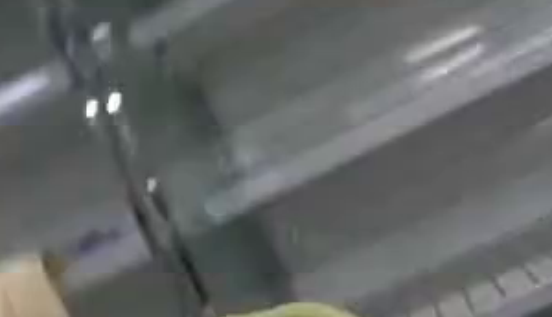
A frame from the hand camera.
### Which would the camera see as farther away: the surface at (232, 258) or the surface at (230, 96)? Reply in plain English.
Of the surface at (232, 258) and the surface at (230, 96), the more distant from the viewpoint is the surface at (230, 96).

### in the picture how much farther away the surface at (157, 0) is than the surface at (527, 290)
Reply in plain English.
The distance from the camera to the surface at (157, 0) minus the distance to the surface at (527, 290) comes out to 0.48 m.

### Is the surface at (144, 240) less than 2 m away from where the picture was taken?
yes

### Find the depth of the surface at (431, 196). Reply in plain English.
The camera is separated from the surface at (431, 196) by 1.35 m.

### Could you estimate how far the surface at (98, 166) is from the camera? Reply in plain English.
The surface at (98, 166) appears at a camera distance of 1.50 m.

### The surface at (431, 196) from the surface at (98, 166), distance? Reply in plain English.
The 3D distance between the surface at (431, 196) and the surface at (98, 166) comes to 0.80 m.

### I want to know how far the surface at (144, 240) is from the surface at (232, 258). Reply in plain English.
Going straight from the surface at (144, 240) to the surface at (232, 258) covers 0.19 m.

